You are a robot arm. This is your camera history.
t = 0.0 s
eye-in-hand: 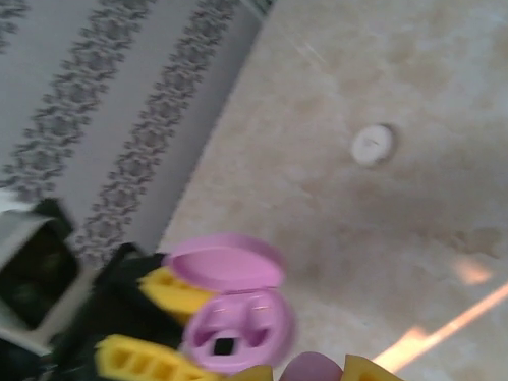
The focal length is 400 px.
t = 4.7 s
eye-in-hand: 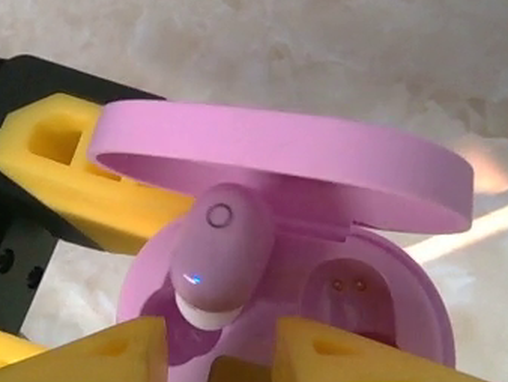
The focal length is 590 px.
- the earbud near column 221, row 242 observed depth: 4 inches.
